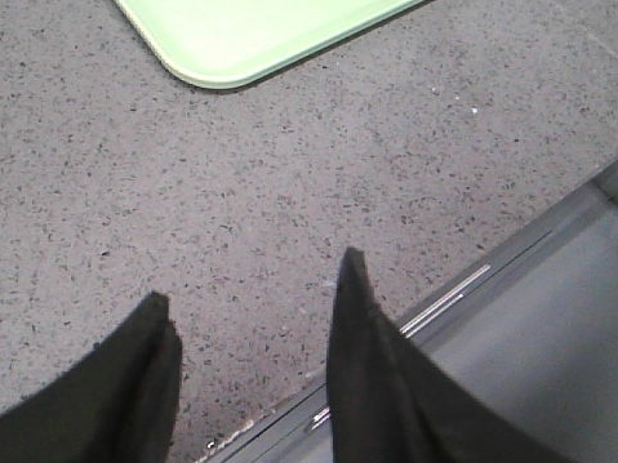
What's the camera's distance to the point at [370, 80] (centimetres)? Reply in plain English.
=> The point at [370, 80] appears at a camera distance of 36 centimetres.
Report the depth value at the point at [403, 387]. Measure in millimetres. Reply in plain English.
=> The z-distance from the camera to the point at [403, 387] is 89 millimetres.
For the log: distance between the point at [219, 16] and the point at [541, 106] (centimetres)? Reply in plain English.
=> As the crow flies, the point at [219, 16] to the point at [541, 106] is 19 centimetres.
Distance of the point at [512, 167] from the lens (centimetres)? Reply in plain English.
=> Seen from the camera, the point at [512, 167] lies at a depth of 34 centimetres.
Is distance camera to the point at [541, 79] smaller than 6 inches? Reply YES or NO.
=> NO.
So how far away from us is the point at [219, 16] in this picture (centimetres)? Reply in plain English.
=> The range from the camera to the point at [219, 16] is 36 centimetres.
